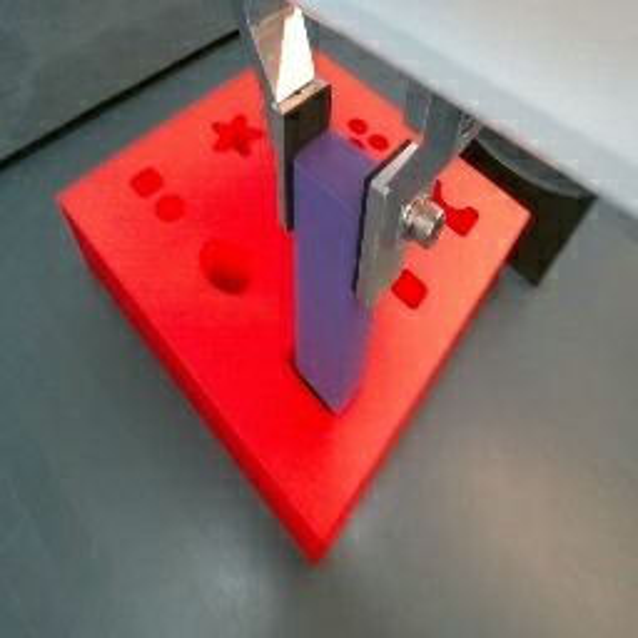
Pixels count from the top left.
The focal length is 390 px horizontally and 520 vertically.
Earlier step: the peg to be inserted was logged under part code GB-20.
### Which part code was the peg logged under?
GB-20

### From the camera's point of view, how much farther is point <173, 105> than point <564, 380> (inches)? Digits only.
3.8

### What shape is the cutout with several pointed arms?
A star

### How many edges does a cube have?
A cube has twelve edges.

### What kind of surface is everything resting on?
It rests on a smooth, plain grey surface.

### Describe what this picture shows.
A gripper holds an upright purple-blue block at a slot in a red board that has holes of various shapes.

